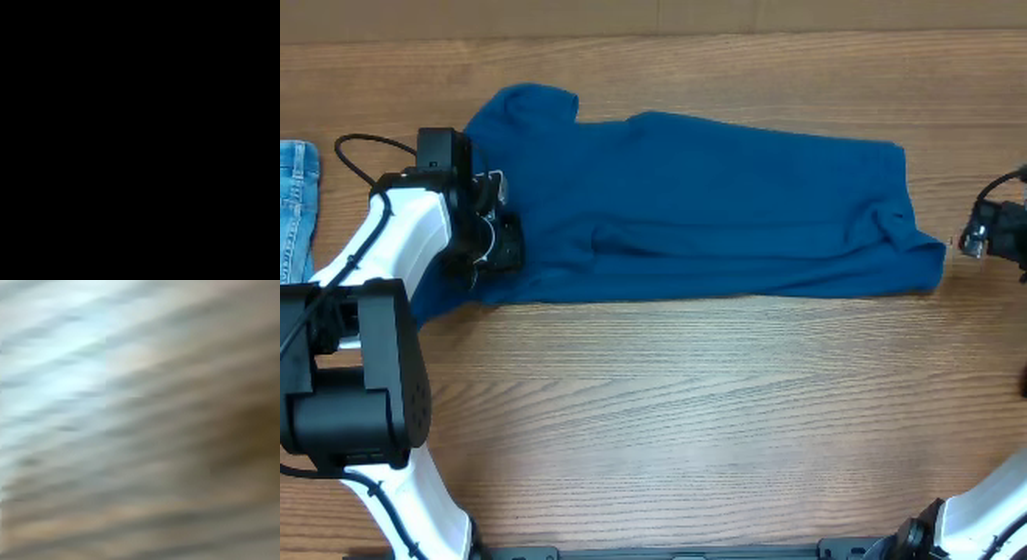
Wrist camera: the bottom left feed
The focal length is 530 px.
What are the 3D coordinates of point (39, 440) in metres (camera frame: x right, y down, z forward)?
(-0.026, 0.005, 0.137)

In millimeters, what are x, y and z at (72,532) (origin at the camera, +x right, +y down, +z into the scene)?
(-18, 31, 139)

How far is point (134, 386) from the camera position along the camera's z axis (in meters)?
0.135

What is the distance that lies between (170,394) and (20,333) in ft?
0.134

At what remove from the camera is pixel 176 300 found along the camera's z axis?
13.2 cm

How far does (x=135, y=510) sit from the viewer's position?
13.8 cm

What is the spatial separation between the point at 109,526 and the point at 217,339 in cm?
5.5

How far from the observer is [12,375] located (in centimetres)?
13.6

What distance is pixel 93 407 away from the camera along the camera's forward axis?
0.446 ft

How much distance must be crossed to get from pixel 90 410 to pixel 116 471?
17 mm

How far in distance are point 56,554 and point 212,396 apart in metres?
0.059

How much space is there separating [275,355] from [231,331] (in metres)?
0.012

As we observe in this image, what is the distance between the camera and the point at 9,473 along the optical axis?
138 millimetres

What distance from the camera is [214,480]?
0.136m

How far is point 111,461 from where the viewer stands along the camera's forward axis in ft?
0.449

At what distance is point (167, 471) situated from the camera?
0.449 feet

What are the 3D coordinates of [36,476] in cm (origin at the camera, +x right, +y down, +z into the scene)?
(-2.8, 1.5, 13.8)

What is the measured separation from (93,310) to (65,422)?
1.13 inches
